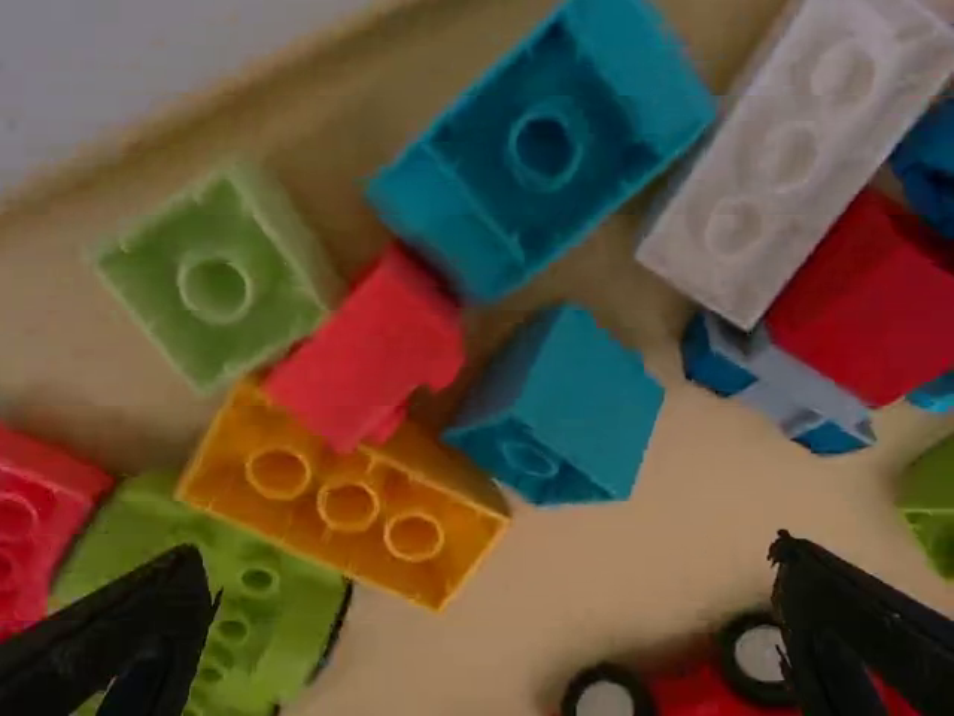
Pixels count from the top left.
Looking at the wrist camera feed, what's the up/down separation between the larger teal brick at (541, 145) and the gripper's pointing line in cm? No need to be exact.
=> 6 up
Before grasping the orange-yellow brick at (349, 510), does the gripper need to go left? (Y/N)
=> Y
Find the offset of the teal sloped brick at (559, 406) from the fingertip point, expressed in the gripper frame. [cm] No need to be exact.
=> 1 to the right, 1 up, 3 forward
